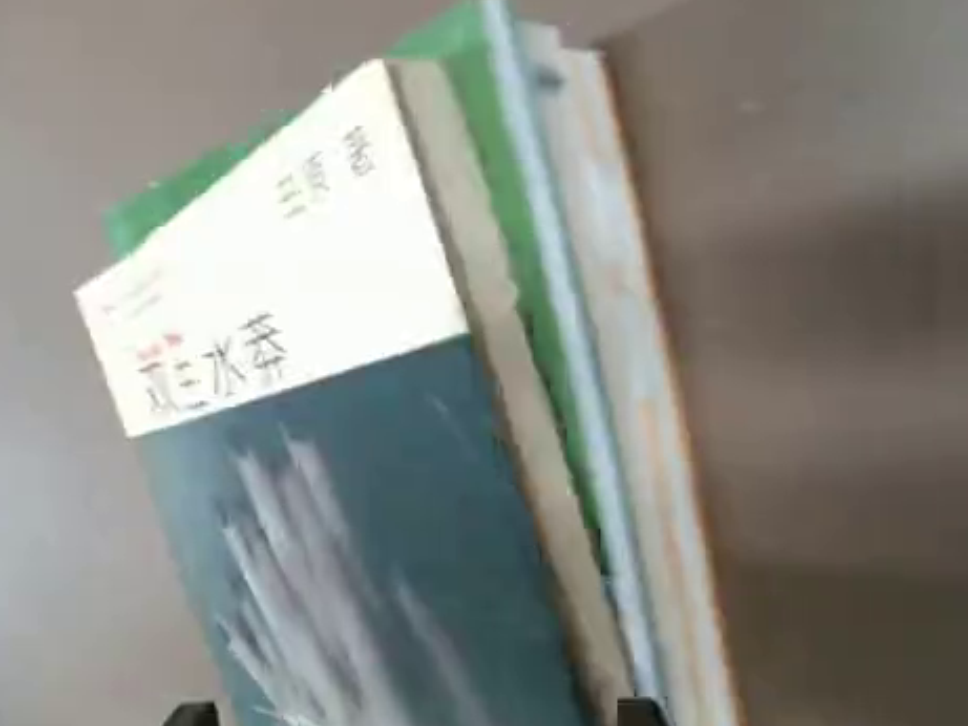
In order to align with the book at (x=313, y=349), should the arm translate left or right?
Left.
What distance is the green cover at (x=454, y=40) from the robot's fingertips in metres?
0.13 m.
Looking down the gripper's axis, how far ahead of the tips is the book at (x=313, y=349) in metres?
0.03 m.
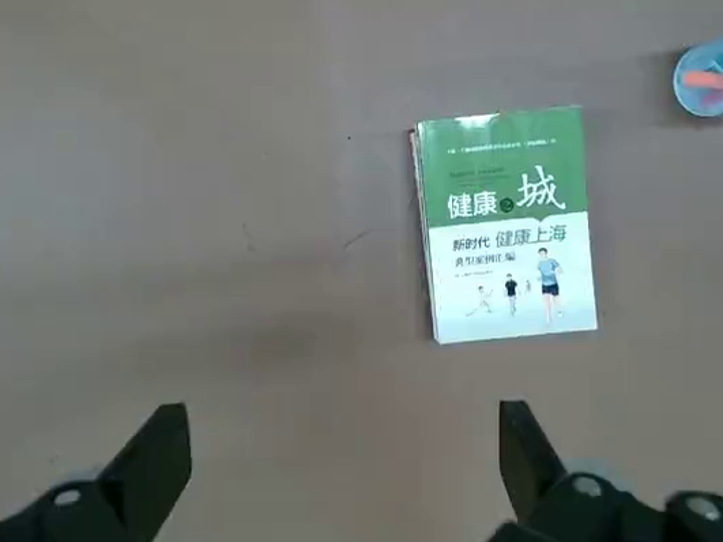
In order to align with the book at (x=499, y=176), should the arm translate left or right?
Right.
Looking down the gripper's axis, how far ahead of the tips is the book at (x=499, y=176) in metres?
0.41 m.
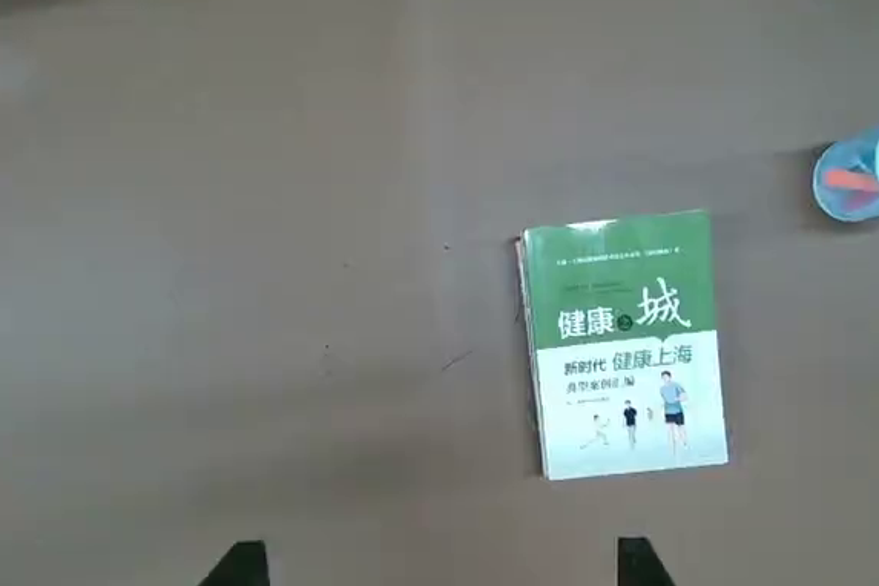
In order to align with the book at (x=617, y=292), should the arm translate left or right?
Right.
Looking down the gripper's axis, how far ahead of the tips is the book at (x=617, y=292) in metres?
0.41 m.
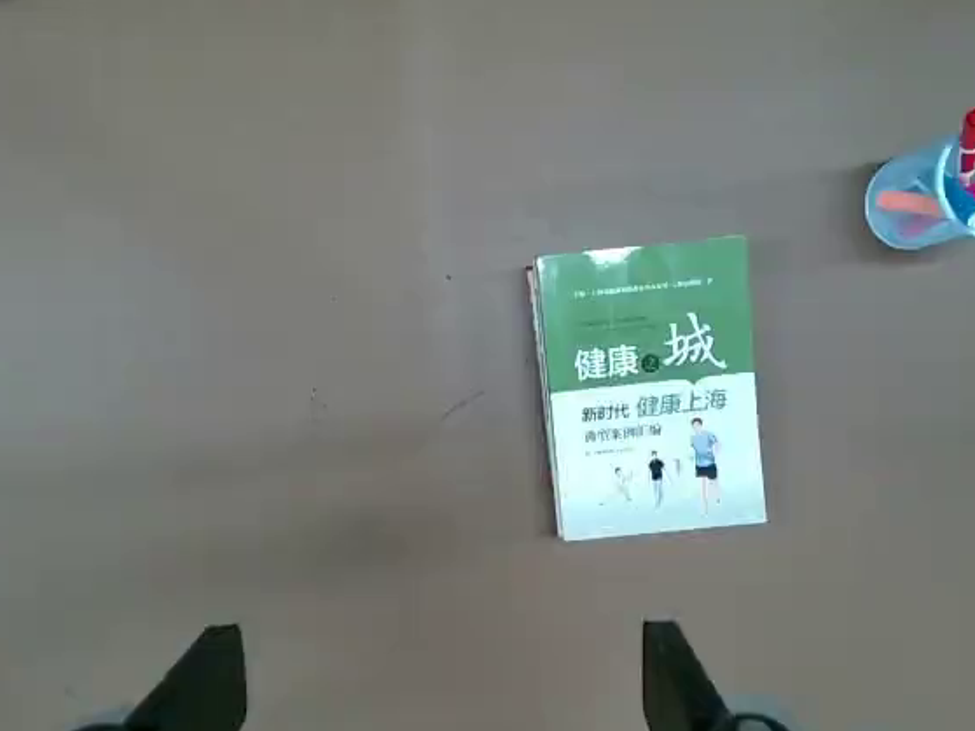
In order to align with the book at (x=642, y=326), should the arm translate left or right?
Right.
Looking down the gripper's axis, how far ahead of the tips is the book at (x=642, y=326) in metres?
0.41 m.
